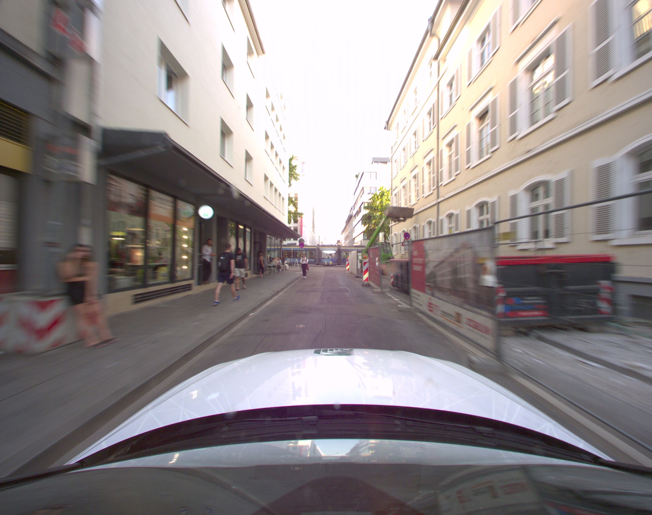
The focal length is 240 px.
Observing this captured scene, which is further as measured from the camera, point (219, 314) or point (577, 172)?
point (577, 172)

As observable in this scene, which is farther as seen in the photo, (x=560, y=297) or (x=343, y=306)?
(x=343, y=306)

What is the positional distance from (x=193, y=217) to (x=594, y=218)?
1184 cm

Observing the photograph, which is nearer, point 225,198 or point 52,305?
point 52,305

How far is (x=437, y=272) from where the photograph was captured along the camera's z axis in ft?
16.9

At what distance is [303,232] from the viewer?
49.8m

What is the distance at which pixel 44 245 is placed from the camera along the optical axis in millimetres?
4106

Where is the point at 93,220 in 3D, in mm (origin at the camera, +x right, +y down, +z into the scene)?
(-4837, -716, 4980)

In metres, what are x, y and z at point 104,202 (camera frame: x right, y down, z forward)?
(-4.82, -1.14, 5.20)

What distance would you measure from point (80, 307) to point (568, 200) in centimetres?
1129

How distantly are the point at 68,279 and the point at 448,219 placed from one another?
50.5 feet

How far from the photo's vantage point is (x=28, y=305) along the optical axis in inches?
134

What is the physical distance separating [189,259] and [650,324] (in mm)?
13443

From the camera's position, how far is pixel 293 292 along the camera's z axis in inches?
406

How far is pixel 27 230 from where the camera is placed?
3.98m

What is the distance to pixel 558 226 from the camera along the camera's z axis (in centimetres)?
717

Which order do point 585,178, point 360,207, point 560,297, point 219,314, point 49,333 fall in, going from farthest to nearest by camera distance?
point 360,207 > point 585,178 > point 219,314 > point 560,297 > point 49,333

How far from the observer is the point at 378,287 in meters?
12.1

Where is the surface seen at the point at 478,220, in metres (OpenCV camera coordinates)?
(6.89, -1.65, 11.35)

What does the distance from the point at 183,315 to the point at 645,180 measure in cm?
1085

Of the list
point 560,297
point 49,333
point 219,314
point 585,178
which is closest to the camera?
point 49,333

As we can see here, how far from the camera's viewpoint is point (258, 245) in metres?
18.6

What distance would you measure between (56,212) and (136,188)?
2576 mm
